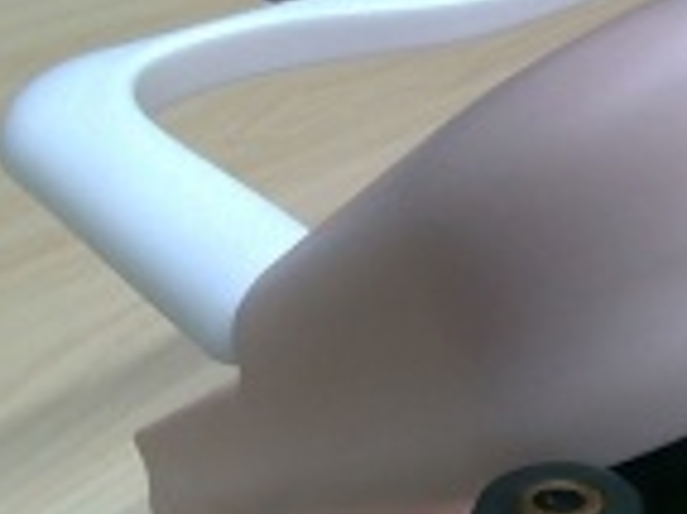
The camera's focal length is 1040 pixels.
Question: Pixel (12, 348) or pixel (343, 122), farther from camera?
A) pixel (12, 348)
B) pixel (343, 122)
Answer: B) pixel (343, 122)

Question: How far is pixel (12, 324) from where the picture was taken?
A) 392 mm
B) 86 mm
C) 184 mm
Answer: A) 392 mm

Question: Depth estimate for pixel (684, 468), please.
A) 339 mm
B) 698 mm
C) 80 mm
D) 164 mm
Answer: C) 80 mm

